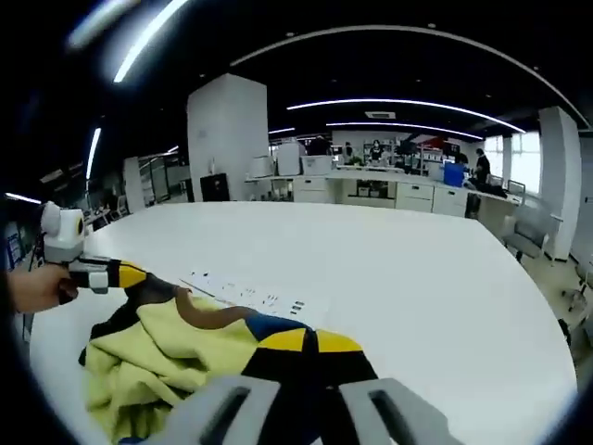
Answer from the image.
**Question:** How far into the scene is the spot at (366, 127), counting from the camera? Use centimeters. No need to be exact. Say it as you would aloud.
**Answer:** Five hundred twenty-one centimetres.

**Question:** Guess how far the spot at (444, 222) is from the lens. Use centimeters. No need to be exact. Say it as you would aloud.
**Answer:** Fifty-four centimetres.

**Question:** Guess how far the spot at (306, 282) is from the lens. Use centimeters. No need to be exact. Say it as you would aloud.
**Answer:** Thirty-one centimetres.

**Question:** How far does the spot at (234, 270) lie from the point of view of this shot? Use centimeters. No need to be exact. Say it as you would aloud.
**Answer:** Thirty-six centimetres.

**Question:** the depth at the spot at (258, 402)? Use centimeters. No need to be exact. Say it as you would aloud.
**Answer:** Five centimetres.

